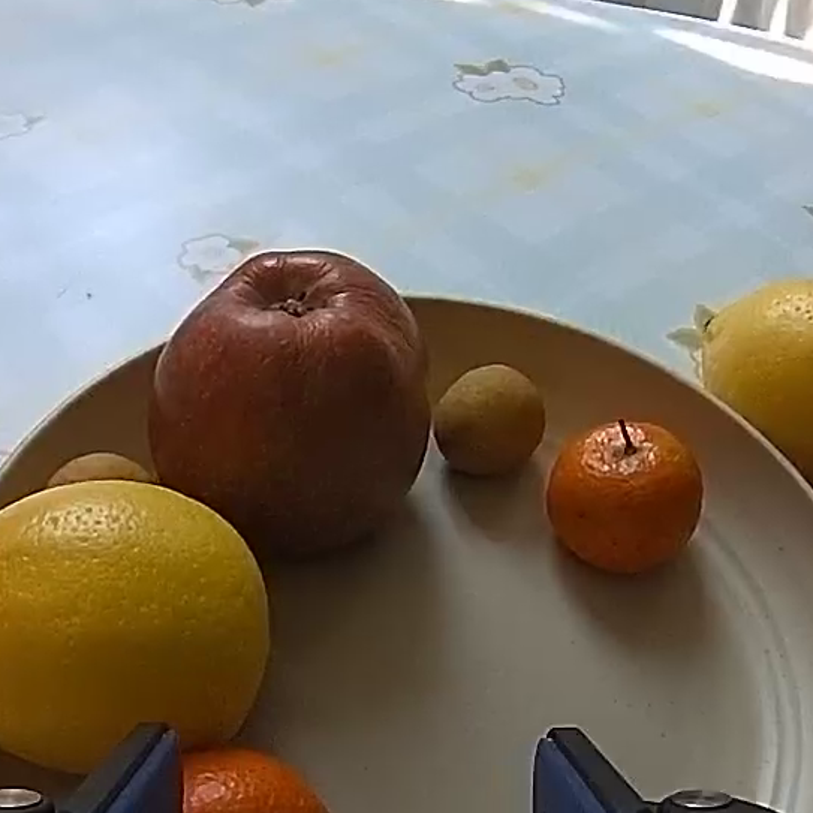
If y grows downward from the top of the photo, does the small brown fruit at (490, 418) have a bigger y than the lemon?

No.

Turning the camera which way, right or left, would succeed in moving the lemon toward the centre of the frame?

Left.

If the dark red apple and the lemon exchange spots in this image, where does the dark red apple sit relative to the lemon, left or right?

Left.

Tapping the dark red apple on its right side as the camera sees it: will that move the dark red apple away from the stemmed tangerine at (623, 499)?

Yes.

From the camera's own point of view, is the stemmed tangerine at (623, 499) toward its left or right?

Right.

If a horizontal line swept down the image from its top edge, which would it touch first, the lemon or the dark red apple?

The dark red apple.

